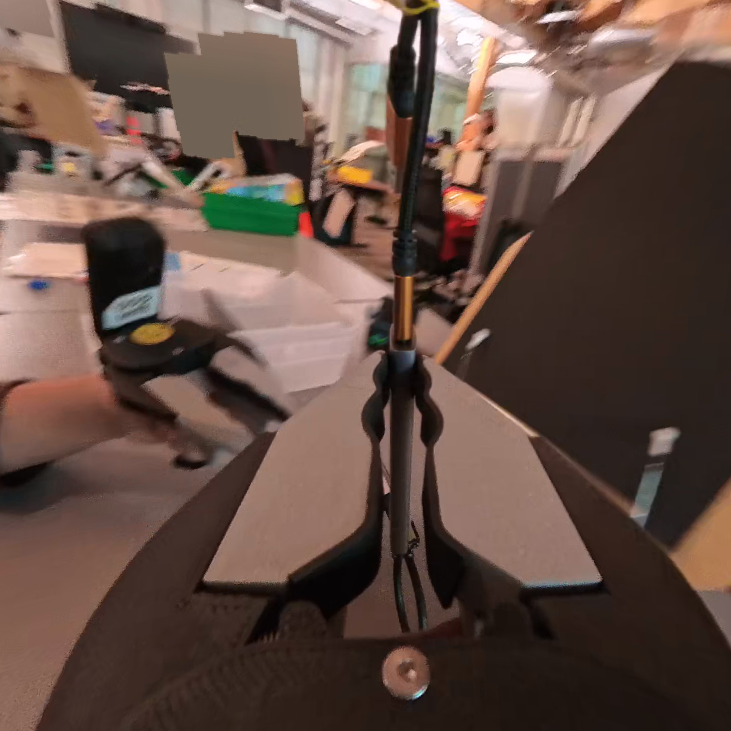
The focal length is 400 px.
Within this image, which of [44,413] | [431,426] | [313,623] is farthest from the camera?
[44,413]

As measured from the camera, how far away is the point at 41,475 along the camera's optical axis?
1.273 ft

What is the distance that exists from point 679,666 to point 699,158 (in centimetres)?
51.1

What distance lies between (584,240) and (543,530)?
0.435 metres

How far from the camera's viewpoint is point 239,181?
1.351 m

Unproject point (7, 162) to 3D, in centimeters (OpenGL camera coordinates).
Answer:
(-208.2, 117.0, -271.2)

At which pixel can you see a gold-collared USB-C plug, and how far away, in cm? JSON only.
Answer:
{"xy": [403, 305], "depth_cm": 11.7}

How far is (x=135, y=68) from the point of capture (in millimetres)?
5436

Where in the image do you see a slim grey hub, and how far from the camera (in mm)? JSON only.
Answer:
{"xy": [401, 477], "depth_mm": 155}

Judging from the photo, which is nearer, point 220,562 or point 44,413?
point 220,562

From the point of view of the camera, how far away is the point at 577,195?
441 mm

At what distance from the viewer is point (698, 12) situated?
4.105 metres

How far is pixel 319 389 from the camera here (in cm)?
59.1

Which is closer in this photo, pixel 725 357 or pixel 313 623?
pixel 313 623

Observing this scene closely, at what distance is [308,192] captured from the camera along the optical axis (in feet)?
7.225

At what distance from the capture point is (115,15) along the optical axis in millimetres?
5439

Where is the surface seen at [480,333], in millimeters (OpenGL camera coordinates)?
(132, 33, -444)

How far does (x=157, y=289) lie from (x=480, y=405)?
11.45 inches

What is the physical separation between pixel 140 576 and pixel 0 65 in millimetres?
2061
